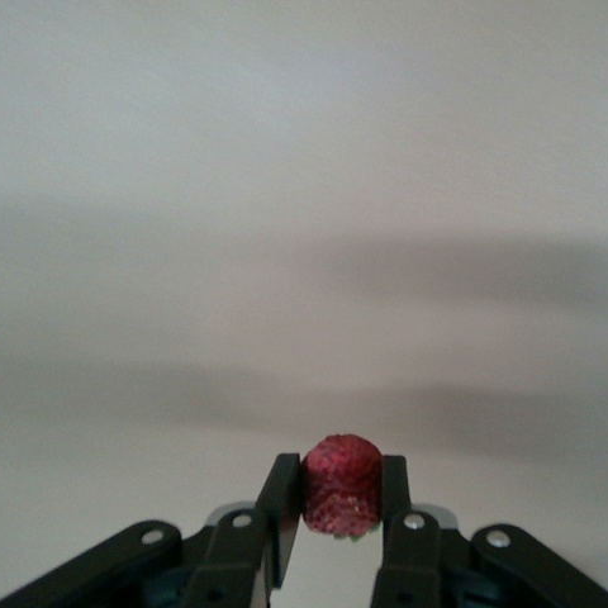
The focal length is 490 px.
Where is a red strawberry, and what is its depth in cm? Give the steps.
Location: (342, 468)
Edges: (342, 435), (342, 536)
Apparent span = 536 - 435 = 101 px
Physical span ≈ 3.0 cm
Depth = focal length * physical span / apparent span = 490 * 3.0 / 101 = 14.6 cm
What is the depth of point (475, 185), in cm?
22.8
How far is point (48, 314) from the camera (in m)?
0.249
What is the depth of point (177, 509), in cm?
27.6
